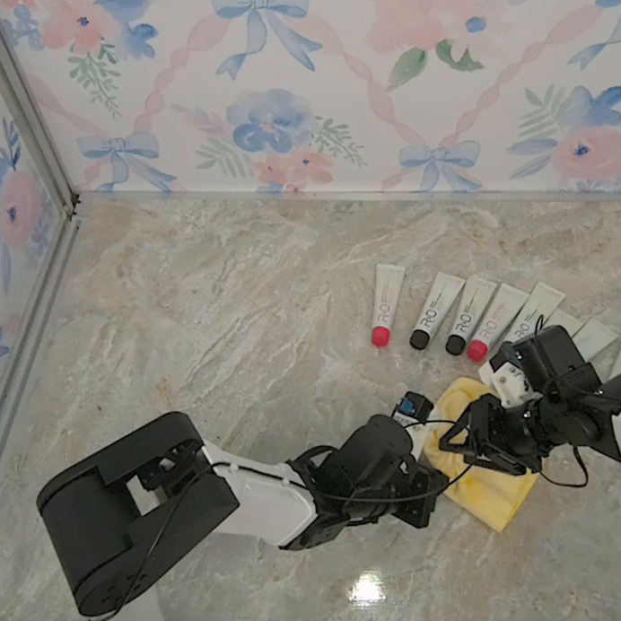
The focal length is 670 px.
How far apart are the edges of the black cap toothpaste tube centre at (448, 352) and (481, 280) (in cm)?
14.7
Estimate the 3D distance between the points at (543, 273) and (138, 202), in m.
0.73
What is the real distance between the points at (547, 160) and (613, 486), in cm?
58.3
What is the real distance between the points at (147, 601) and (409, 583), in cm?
42.2
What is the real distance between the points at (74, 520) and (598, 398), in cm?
48.1
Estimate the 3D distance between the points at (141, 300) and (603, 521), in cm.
75.5
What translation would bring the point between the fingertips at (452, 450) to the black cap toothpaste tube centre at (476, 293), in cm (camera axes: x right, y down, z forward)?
7.3, -19.6, 21.7
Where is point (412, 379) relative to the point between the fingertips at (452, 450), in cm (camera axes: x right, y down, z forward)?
-4.0, -7.1, 13.2
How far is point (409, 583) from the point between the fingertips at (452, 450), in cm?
16.8
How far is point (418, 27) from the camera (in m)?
1.01
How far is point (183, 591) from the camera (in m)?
0.81
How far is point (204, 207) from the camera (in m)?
1.22
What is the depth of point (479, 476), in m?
0.87
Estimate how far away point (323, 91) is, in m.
1.10
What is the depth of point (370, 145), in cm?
118.3
